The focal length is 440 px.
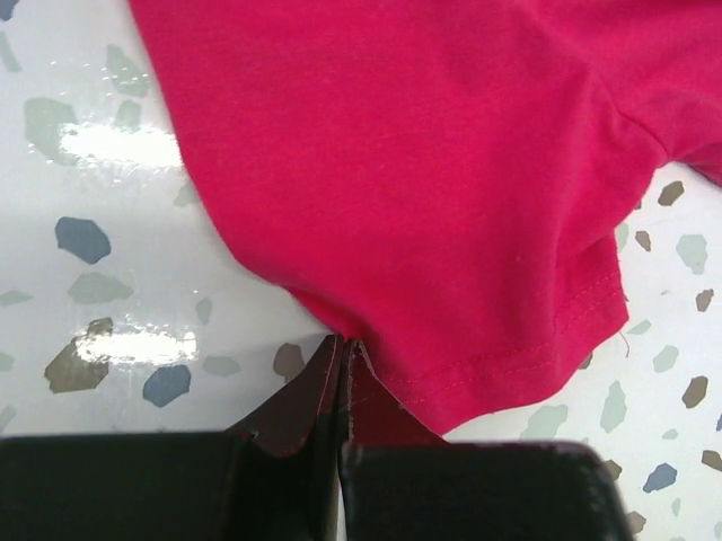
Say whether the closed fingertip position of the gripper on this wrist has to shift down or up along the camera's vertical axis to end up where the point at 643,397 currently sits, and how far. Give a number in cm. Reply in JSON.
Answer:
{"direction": "down", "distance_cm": 2.9}

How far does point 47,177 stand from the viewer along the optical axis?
125mm

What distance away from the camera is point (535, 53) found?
6.00 inches

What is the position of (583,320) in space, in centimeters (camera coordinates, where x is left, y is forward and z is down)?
(-8.3, 16.9, 1.8)

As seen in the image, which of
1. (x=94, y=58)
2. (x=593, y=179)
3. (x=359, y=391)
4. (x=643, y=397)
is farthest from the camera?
(x=643, y=397)

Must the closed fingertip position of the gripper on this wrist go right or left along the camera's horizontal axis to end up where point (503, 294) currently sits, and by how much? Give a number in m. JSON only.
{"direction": "right", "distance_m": 0.057}

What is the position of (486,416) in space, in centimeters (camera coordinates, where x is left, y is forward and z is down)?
(-4.6, 16.9, 5.5)

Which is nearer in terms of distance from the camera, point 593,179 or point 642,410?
point 593,179

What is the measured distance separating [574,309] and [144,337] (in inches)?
6.02

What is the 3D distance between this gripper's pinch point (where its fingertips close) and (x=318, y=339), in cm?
0.9

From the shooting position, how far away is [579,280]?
0.169 meters

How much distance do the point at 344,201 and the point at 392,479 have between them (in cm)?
12.0

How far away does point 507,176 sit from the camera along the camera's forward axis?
15.4 cm

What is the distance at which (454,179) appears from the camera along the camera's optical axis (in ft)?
0.501

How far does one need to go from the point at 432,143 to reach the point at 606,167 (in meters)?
0.067

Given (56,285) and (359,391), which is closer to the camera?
(359,391)

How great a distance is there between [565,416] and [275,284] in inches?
5.07

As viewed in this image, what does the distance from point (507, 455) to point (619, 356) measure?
0.178 metres

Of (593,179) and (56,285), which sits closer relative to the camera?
(56,285)

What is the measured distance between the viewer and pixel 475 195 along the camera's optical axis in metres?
0.154

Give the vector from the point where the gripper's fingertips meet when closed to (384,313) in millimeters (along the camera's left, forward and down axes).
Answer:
(-14, 2, -11)

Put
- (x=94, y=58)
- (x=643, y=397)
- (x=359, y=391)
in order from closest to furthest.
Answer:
(x=359, y=391)
(x=94, y=58)
(x=643, y=397)

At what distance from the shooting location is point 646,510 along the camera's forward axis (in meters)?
0.196

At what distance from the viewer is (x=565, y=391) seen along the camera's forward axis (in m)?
0.178

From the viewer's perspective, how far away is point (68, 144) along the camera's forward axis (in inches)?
4.93

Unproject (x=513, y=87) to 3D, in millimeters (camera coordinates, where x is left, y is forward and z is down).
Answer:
(-51, 154, -66)
